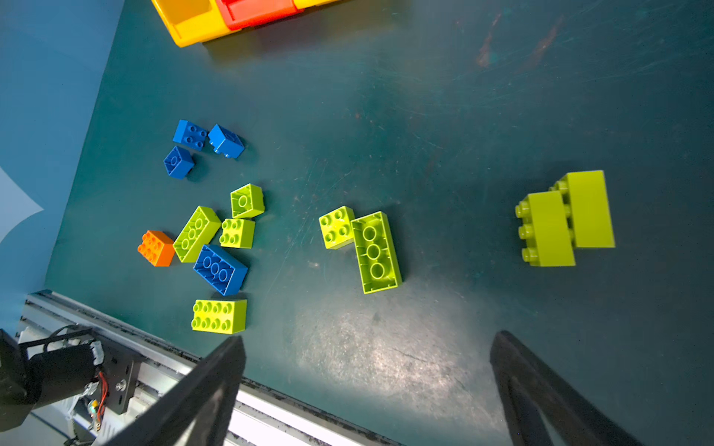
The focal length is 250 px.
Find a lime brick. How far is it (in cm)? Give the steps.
Location: (376, 251)
Endpoints: (357, 256), (395, 248)
Span in pixels = √((395 - 357)² + (256 - 248)²) = 39 px
Actual span ≈ 3.6 cm
Depth = focal length · actual span / span in pixels = 250 · 3.6 / 39 = 23.1 cm
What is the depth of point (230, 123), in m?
0.362
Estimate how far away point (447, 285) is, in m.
0.218
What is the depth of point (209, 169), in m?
0.362
